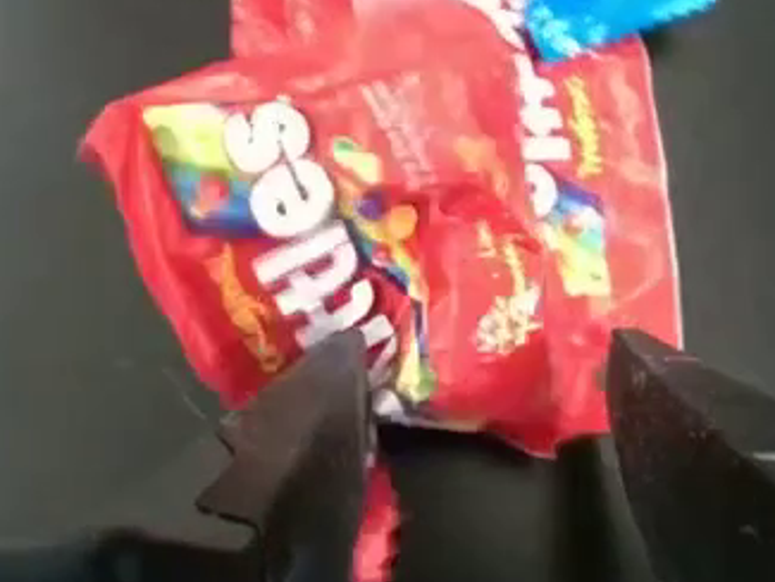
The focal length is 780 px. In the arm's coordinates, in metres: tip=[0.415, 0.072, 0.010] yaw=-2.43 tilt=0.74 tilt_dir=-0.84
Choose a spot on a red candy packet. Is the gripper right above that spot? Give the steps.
Red candy packet: at (361, 227)
Going straight down, the gripper lands at: (480, 375)
Gap right in the picture: about -0.017 m
Gap up in the picture: about 0.020 m
Picture right, in the arm's axes = (cos(yaw), sin(yaw)) = (cos(-2.43), sin(-2.43)) = (-0.757, -0.653)
Picture up, in the arm's axes = (-sin(yaw), cos(yaw)) = (0.653, -0.757)
Move = gap right * picture right + gap up * picture up = -0.017 * (-0.757, -0.653) + 0.020 * (0.653, -0.757) = (0.026, -0.004) m
Goal = tip + move = (0.415, 0.072) + (0.026, -0.004) = (0.441, 0.068) m
Length of the move = sqrt(0.026^2 + (-0.004)^2) = 0.026 m
Lined up (within 0.02 m)? 0.026 >= 0.02, so no
